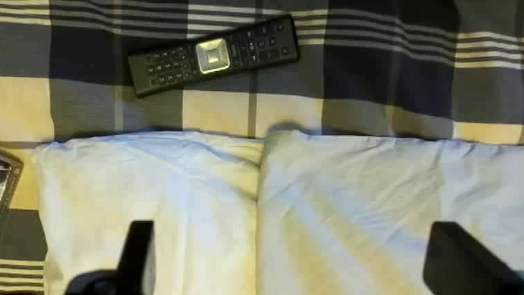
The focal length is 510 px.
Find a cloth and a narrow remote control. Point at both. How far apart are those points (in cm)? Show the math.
Cloth: pixel (358, 192), depth ~ 53.2 cm
Narrow remote control: pixel (257, 45), depth ~ 55.3 cm
Difference across the image ~ 19.1 cm
Depth difference = 55.3 - 53.2 = 2.1 cm
Straight-line distance = sqrt(difference across the image**2 + depth difference**2) = sqrt(19.1**2 + 2.1**2) = 19.2 cm
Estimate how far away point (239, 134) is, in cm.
57.0
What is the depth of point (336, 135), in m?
0.561
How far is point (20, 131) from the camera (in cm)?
58.3
